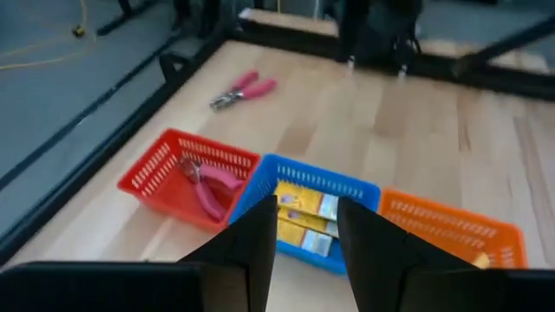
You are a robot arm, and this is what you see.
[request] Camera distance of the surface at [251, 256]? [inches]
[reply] about 2.4 inches
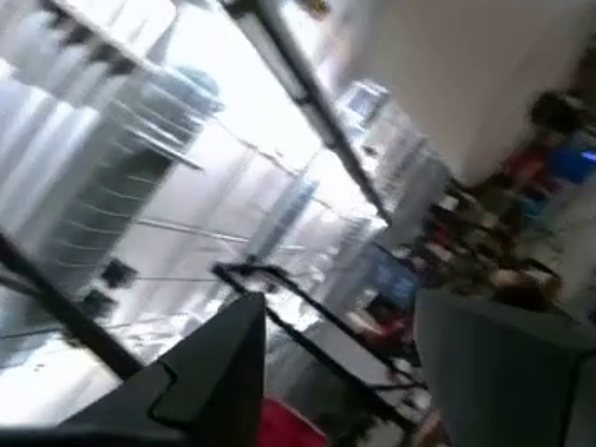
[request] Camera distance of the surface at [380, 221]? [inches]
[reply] about 203.6 inches
